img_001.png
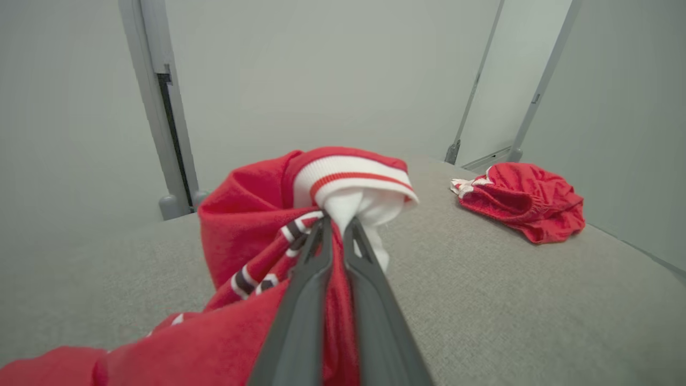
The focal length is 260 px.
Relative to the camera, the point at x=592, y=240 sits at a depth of 14.7 inches.
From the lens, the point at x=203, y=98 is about 20.1 inches away.
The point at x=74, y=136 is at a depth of 16.7 inches.
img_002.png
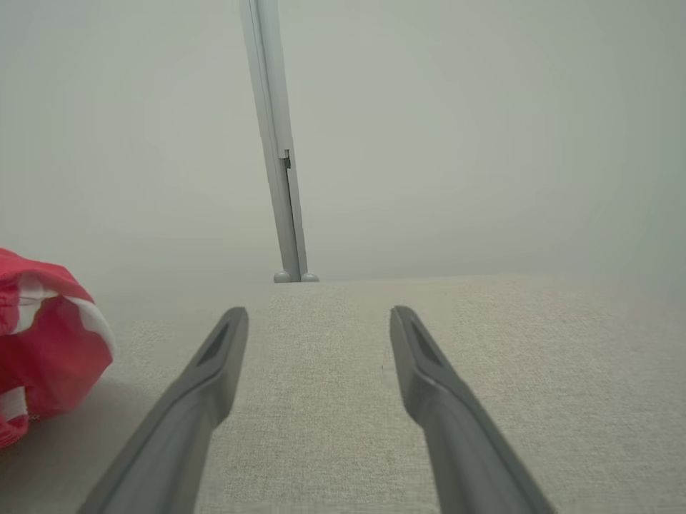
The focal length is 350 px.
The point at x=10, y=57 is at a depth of 24.8 inches.
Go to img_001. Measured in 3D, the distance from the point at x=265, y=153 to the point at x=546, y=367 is 24.7 inches.
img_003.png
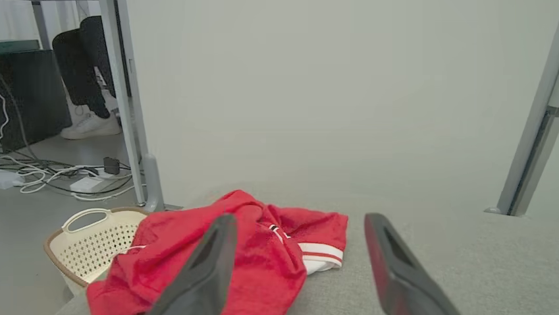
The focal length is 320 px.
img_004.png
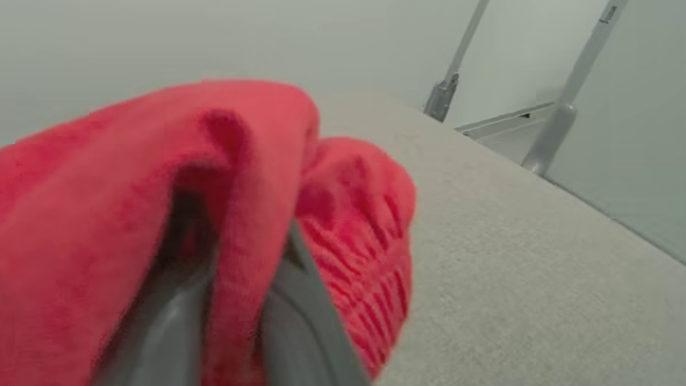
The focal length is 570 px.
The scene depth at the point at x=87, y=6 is 25.0 inches.
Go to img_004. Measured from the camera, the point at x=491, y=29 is 50.7 inches away.
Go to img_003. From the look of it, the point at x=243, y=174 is 36.5 inches from the camera.
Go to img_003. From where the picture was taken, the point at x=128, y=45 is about 36.0 inches away.
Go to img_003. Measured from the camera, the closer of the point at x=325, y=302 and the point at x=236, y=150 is the point at x=325, y=302.
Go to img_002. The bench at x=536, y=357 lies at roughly 12.0 inches from the camera.
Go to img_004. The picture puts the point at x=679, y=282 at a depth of 21.3 inches.
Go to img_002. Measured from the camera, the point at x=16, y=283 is 5.8 inches away.
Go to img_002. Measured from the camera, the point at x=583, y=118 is 24.8 inches away.
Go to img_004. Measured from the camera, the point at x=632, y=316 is 18.5 inches away.
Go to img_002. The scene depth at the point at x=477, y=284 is 17.6 inches.
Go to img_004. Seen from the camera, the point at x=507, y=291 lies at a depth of 17.1 inches.
